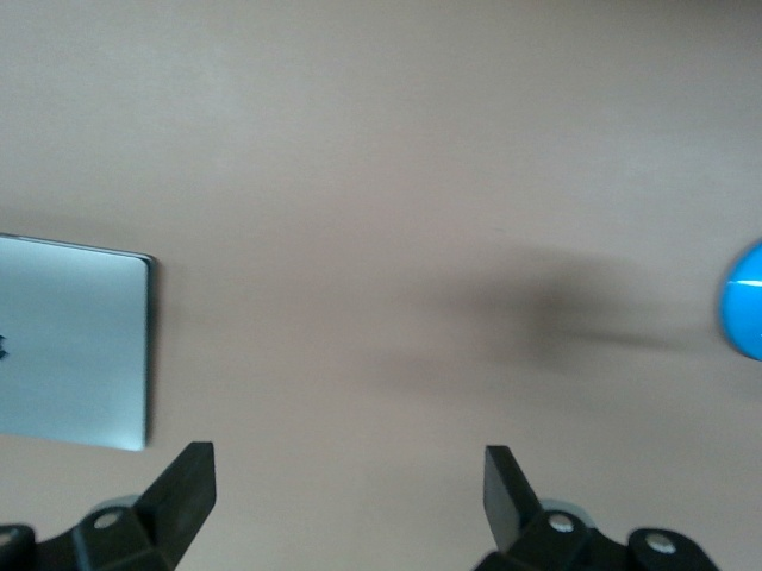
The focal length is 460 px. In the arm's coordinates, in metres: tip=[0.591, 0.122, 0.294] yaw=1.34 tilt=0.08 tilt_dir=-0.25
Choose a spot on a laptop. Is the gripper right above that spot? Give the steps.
Laptop: pixel (75, 302)
Where the gripper would land: (370, 287)
Gap right in the image: about -0.289 m
Gap up in the image: about -0.008 m
Image right, in the arm's axes = (cos(yaw), sin(yaw)) = (cos(1.34), sin(1.34)) = (0.229, 0.973)
Image up, in the arm's axes = (-sin(yaw), cos(yaw)) = (-0.973, 0.229)
Move = gap right * image right + gap up * image up = -0.289 * (0.229, 0.973) + (-0.008) * (-0.973, 0.229) = (-0.058, -0.283) m
New position = tip + move = (0.591, 0.122) + (-0.058, -0.283) = (0.533, -0.161) m
Length of the move = sqrt((-0.058)^2 + (-0.283)^2) = 0.289 m
Lined up (within 0.02 m)? 0.289 >= 0.02, so no
